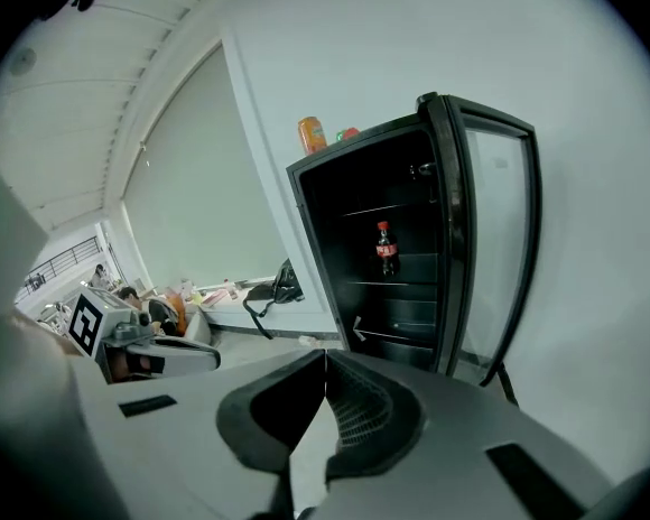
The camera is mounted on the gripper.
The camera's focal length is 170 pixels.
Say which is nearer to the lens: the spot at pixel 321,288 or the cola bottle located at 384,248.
cola bottle located at 384,248
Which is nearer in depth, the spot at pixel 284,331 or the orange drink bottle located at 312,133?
orange drink bottle located at 312,133
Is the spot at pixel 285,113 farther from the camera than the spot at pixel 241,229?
no
